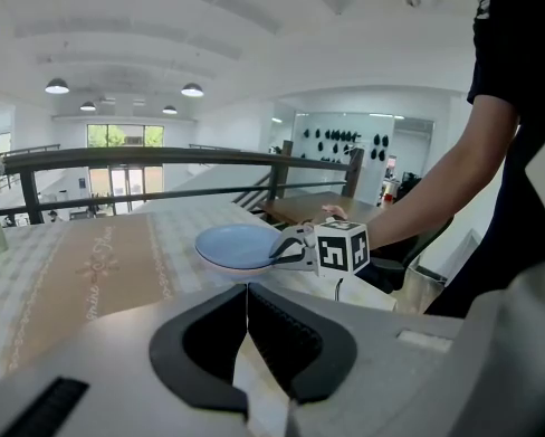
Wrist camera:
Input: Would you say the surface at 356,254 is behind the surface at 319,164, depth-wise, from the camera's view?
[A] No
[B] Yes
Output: [A]
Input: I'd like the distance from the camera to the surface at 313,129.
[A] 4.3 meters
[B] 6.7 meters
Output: [A]
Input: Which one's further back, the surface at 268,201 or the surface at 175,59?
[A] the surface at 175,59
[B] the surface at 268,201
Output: [A]
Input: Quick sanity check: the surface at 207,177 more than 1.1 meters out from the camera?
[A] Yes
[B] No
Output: [A]
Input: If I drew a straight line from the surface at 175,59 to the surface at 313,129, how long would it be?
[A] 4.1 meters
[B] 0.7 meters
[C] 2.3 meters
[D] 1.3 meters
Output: [A]
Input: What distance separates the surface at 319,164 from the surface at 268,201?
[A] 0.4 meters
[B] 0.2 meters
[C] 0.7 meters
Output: [C]
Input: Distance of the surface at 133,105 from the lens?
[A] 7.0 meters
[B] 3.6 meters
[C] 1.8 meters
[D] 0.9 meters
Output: [B]
